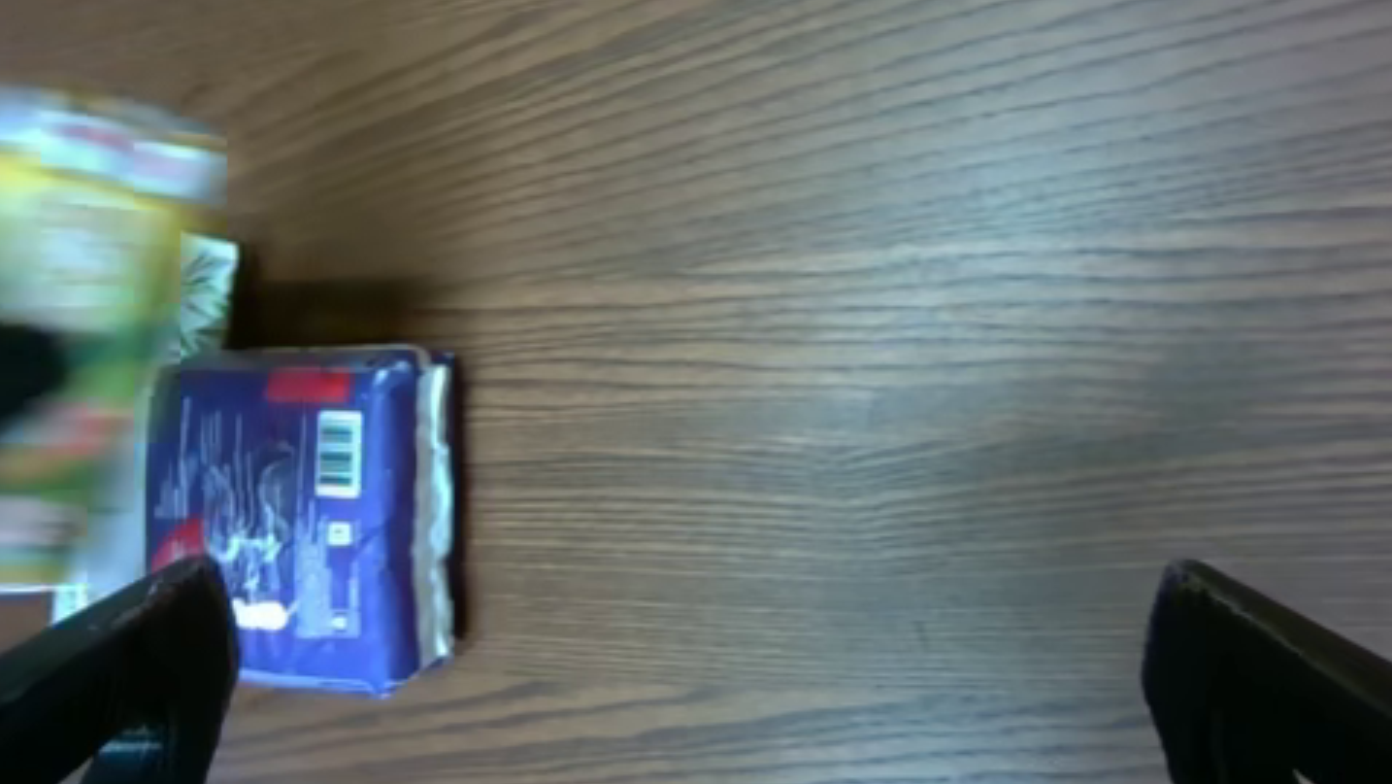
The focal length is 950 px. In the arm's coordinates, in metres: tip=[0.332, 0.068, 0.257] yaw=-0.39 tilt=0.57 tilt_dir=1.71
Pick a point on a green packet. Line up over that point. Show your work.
Green packet: pixel (82, 176)
Where the gripper would land: (912, 398)
Gap right in the image ≈ -0.200 m
Gap up in the image ≈ 0.067 m
Image right, in the arm's axes = (cos(yaw), sin(yaw)) = (cos(-0.39), sin(-0.39)) = (0.925, -0.380)
Image up, in the arm's axes = (-sin(yaw), cos(yaw)) = (0.380, 0.925)
Move = gap right × image right + gap up × image up = -0.200 × (0.925, -0.380) + 0.067 × (0.380, 0.925) = (-0.160, 0.138) m
Target = tip + move = (0.332, 0.068) + (-0.160, 0.138) = (0.172, 0.206) m
Distance to move = √((-0.160)² + 0.138²) = 0.211 m
Lined up to begin with (within 0.02 m)? 0.211 ≥ 0.02, so no
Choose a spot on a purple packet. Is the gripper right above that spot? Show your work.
Purple packet: pixel (301, 467)
Where the gripper would land: (912, 398)
Gap right in the image ≈ -0.230 m
Gap up in the image ≈ -0.029 m
Image right, in the arm's axes = (cos(yaw), sin(yaw)) = (cos(-0.39), sin(-0.39)) = (0.925, -0.380)
Image up, in the arm's axes = (-sin(yaw), cos(yaw)) = (0.380, 0.925)
Move = gap right × image right + gap up × image up = -0.230 × (0.925, -0.380) + (-0.029) × (0.380, 0.925) = (-0.224, 0.061) m
Target = tip + move = (0.332, 0.068) + (-0.224, 0.061) = (0.108, 0.129) m
Distance to move = √((-0.224)² + 0.061²) = 0.232 m
Lined up (within 0.02 m)? 0.232 ≥ 0.02, so no
